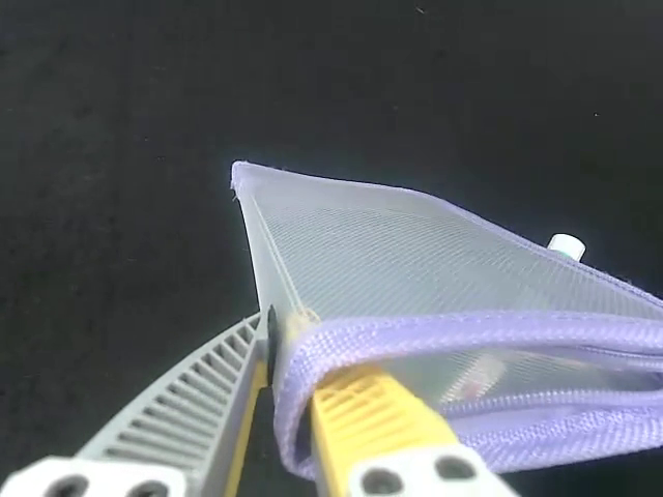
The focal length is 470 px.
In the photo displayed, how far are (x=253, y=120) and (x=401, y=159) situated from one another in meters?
0.102

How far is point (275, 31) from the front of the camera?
33.1cm

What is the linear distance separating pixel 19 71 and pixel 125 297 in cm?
17.1

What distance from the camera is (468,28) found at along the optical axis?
0.340 metres

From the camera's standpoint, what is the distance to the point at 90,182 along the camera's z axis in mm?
299

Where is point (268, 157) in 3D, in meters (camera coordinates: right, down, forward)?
(-0.034, -0.056, 0.310)

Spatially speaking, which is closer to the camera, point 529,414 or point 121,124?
point 529,414

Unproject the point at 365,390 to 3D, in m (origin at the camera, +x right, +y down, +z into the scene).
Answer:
(0.009, 0.031, 0.099)

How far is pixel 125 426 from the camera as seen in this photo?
87mm

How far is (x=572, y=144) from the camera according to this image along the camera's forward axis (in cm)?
32.4

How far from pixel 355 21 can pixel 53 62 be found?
208 mm

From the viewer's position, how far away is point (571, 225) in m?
0.311

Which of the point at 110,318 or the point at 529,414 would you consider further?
the point at 110,318

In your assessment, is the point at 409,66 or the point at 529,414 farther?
the point at 409,66

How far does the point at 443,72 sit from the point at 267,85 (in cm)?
12.3

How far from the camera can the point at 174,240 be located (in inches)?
11.56

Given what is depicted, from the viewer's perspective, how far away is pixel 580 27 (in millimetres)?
346

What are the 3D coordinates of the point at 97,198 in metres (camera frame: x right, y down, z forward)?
(-0.140, -0.028, 0.297)

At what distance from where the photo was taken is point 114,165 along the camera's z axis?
302mm
